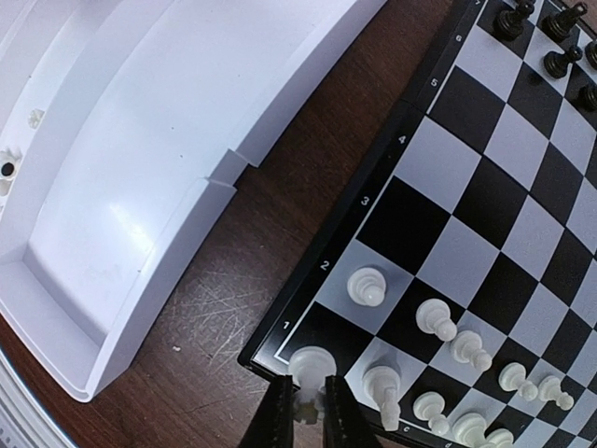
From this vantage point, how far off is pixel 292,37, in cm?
14
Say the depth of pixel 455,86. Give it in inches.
5
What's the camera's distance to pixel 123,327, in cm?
11
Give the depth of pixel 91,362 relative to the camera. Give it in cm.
14
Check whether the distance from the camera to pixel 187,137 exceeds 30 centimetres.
No.
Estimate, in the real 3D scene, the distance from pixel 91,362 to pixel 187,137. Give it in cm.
13
